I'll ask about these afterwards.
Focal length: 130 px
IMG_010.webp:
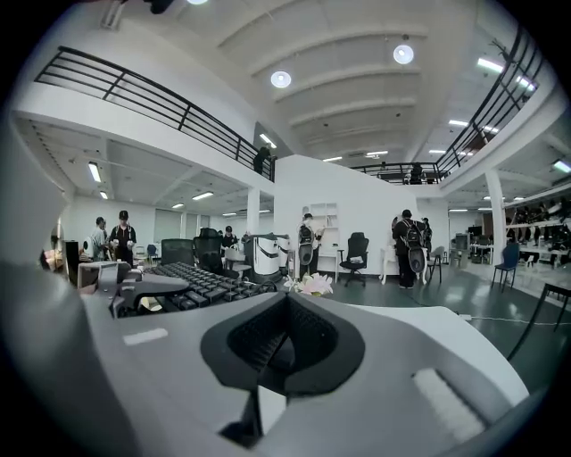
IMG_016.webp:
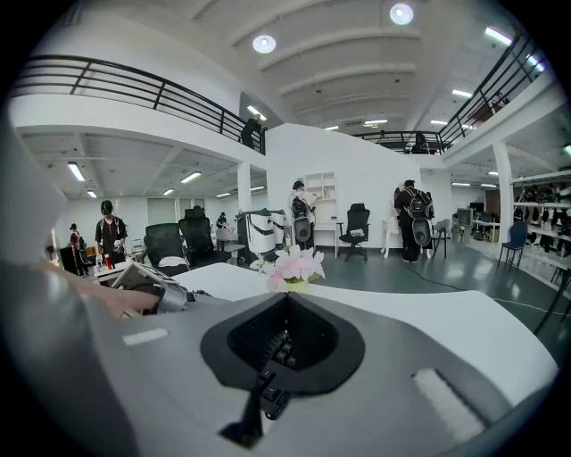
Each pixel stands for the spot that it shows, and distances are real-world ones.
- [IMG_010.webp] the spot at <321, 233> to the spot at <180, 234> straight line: 5.96m
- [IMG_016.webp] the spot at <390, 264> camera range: 1.92m
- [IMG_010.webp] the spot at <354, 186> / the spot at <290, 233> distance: 2.01m
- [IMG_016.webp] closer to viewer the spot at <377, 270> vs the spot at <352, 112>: the spot at <377, 270>
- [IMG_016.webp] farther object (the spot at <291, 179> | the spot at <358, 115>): the spot at <358, 115>
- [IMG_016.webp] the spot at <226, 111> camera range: 2.35m
